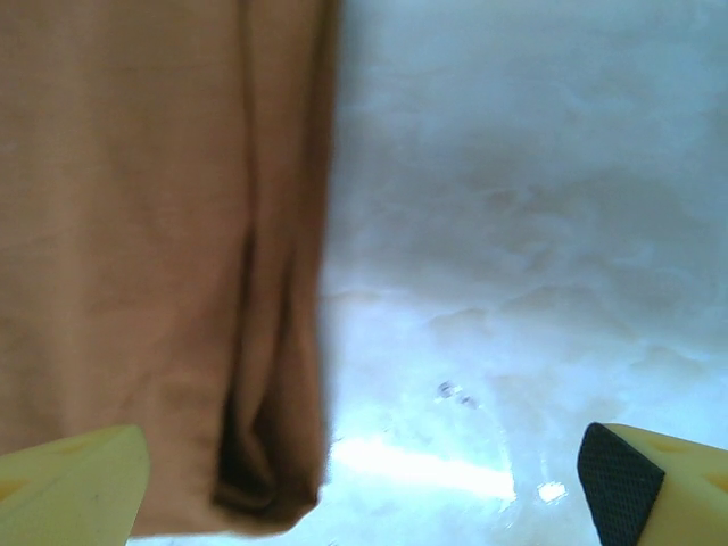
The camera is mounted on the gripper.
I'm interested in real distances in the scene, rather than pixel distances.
Q: Any idea how far the spot at pixel [443, 524] is from the spot at pixel [444, 295]?
A: 0.085 m
Q: How far does the spot at pixel [648, 412] sit from the spot at pixel [557, 303]?
A: 0.047 m
Q: From the camera, how far is the spot at pixel [427, 124]?
A: 0.151 m
Q: Less than 0.09 m from the camera: is that where the spot at pixel [444, 295] is? Yes or no?
A: no
Q: camera to the spot at pixel [557, 303] distance pls
A: 0.149 m
Q: Distance from the spot at pixel [263, 64] to the spot at pixel [427, 124]?
A: 0.059 m
